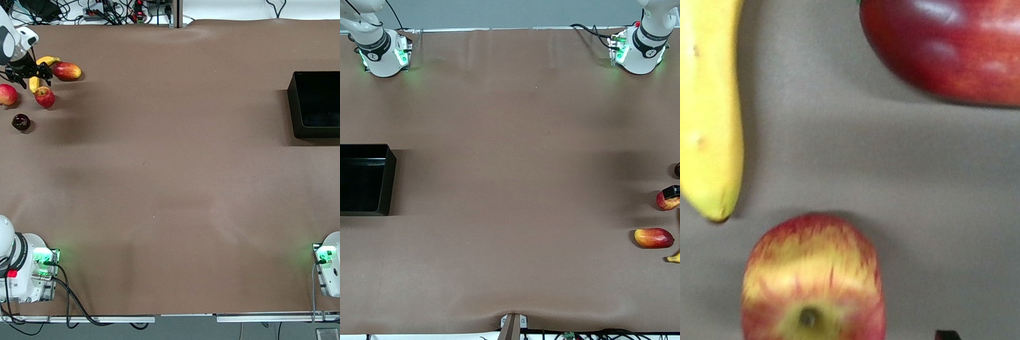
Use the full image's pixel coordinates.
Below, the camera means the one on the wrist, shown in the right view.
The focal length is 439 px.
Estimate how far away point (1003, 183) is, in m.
0.232
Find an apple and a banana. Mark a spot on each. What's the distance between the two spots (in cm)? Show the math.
Apple: at (811, 296), depth ≈ 17.6 cm
Banana: at (703, 60), depth ≈ 18.7 cm
Gap across the image ≈ 10.9 cm
Depth gap = 18.7 − 17.6 = 1.1 cm
Straight-line distance = √(gap across the image² + depth gap²) = √(10.9² + 1.1²) = 11.0 cm
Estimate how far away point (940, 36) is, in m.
0.168
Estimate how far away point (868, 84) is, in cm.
22.3
